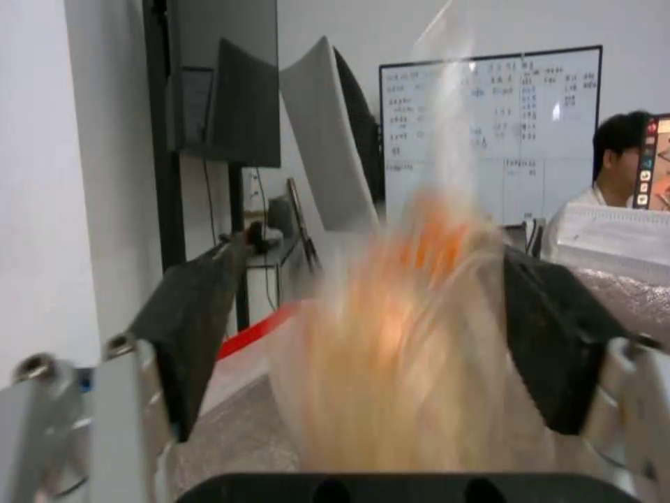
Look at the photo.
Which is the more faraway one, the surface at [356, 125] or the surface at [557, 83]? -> The surface at [557, 83], it's more distant.
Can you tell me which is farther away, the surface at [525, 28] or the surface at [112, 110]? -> The surface at [525, 28] is the farther one.
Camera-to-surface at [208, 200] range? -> Roughly 113 centimeters from the viewpoint.
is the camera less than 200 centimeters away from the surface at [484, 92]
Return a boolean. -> False
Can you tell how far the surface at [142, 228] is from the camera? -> Close to 81 centimeters.
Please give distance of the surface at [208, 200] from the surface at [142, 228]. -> Somewhere around 34 centimeters.
